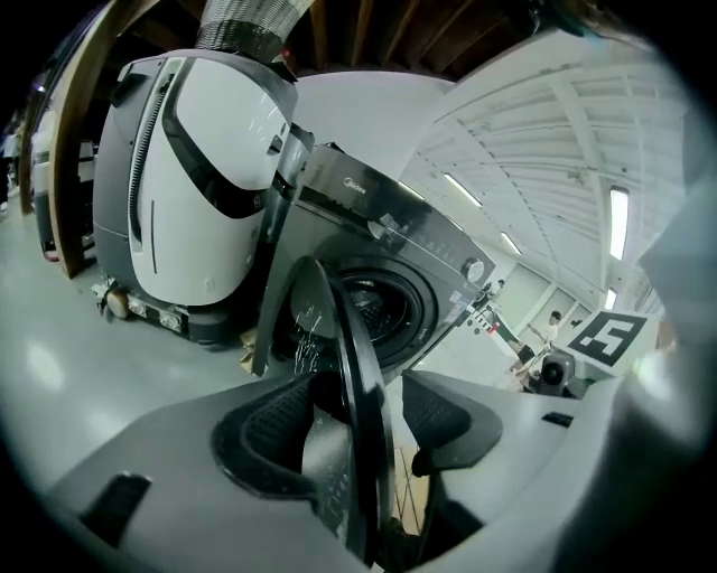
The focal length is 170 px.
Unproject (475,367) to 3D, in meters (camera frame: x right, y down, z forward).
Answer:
(1.807, 1.240, 2.179)

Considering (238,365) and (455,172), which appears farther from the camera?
(455,172)

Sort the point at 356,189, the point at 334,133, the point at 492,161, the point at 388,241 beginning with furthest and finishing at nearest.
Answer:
the point at 492,161
the point at 334,133
the point at 388,241
the point at 356,189

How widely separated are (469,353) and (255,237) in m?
3.054

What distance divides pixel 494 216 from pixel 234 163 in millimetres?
5337

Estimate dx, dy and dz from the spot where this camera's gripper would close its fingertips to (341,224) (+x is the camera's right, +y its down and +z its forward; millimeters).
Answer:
(-45, -189, 238)

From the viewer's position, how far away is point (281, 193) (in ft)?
3.348

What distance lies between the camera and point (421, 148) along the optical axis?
290.7 cm

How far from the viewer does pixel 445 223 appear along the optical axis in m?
0.366

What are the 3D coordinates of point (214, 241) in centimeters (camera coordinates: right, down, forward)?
(-46.2, -15.0, 43.9)

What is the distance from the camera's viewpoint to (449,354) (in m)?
2.548

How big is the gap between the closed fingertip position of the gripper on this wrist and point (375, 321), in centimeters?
44.5

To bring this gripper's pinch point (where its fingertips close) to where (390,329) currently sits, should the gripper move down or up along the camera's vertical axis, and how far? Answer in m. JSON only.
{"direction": "down", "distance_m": 0.093}

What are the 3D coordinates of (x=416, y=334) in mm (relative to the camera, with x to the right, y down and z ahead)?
(197, 159, 554)

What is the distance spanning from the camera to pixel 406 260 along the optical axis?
1.313ft

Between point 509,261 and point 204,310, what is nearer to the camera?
point 204,310

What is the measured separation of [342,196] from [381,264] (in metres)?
0.177

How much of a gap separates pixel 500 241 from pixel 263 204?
21.094 ft

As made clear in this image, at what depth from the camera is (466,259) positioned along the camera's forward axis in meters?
0.424

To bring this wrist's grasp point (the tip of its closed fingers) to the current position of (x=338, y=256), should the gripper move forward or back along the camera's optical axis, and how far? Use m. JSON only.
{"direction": "forward", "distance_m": 0.275}

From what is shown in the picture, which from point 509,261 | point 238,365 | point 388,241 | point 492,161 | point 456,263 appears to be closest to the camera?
point 388,241

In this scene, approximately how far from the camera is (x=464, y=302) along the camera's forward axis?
1.655ft

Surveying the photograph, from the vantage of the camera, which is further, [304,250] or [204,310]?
[204,310]

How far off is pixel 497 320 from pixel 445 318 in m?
5.688

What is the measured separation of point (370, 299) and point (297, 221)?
0.942 ft

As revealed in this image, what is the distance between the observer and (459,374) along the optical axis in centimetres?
230.6

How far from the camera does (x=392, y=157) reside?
145.9 cm
